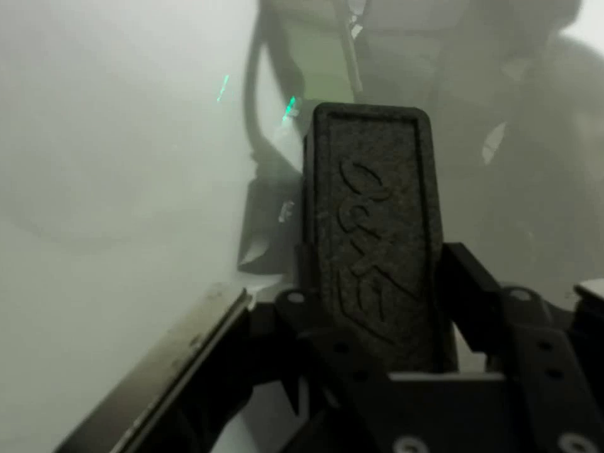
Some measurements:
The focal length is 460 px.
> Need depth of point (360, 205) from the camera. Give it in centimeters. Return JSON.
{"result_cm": 17.9}
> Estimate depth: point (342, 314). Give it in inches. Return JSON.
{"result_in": 6.3}
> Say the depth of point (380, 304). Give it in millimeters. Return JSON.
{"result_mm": 163}
